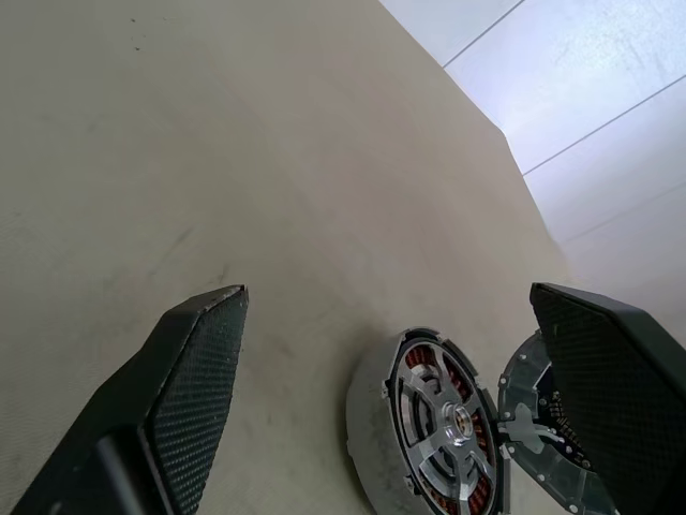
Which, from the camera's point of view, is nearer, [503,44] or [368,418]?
[368,418]

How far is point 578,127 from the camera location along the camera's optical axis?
0.92 meters

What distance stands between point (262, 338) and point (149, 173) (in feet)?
0.26

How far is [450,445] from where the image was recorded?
0.597ft

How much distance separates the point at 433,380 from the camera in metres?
0.20

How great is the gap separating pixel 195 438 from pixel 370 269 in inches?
7.53

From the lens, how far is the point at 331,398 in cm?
18.4

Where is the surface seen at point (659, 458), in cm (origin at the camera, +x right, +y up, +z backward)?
(4.7, -3.0, -6.2)

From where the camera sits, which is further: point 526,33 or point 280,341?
point 526,33

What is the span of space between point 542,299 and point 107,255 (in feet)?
0.43

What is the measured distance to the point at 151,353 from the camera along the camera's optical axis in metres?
0.07

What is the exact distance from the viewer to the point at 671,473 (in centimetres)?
6.0

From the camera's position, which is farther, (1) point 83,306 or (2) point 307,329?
(2) point 307,329

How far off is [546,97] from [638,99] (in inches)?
8.13

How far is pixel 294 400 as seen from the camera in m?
0.17

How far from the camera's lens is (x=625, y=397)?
68 mm

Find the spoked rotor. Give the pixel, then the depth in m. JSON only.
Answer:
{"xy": [435, 424], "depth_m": 0.184}

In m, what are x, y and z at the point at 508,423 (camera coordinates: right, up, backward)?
(0.078, -0.076, -0.197)
